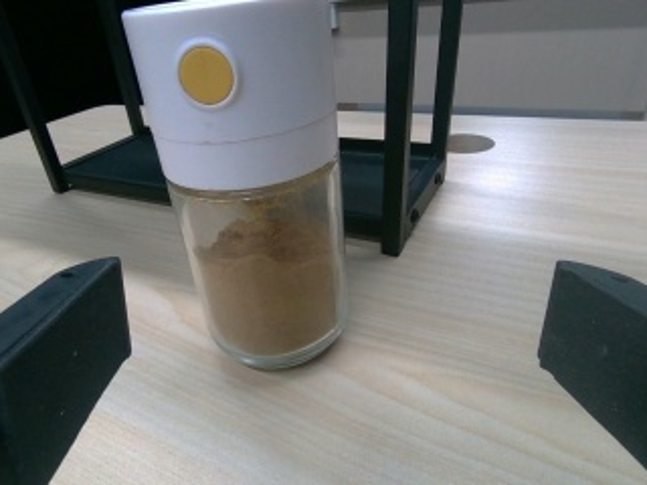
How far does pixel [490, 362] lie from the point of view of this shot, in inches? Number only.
5.6
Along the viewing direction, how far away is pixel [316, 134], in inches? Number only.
4.3
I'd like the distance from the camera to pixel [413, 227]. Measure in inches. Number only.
8.5
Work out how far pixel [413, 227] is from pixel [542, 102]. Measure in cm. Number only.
118.1
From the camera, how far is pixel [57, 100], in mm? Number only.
883
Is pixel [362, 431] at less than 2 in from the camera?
nope
